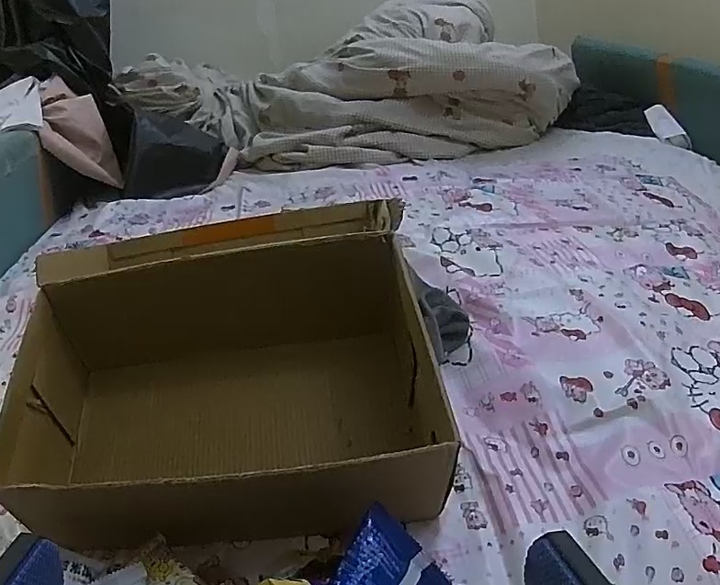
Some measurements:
distance between pixel (296, 531) and the bed at (636, 335) ... 0.355 m
depth at the blue pouch ... 0.260 m
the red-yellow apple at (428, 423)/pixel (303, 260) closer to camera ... no red-yellow apple visible
